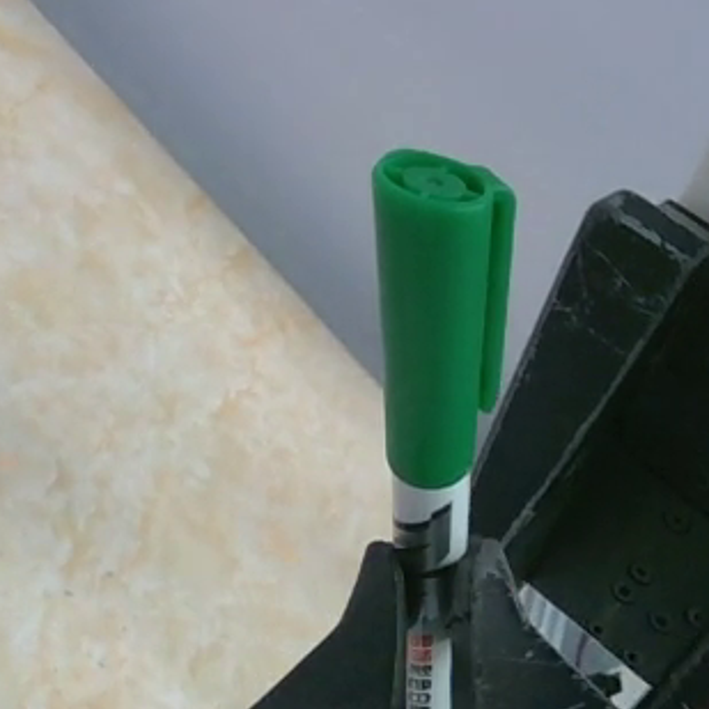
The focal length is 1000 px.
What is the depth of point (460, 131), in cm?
75.6
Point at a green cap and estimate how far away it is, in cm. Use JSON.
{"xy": [446, 205], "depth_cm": 9.4}
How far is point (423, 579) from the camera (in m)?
0.125
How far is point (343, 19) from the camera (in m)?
0.730
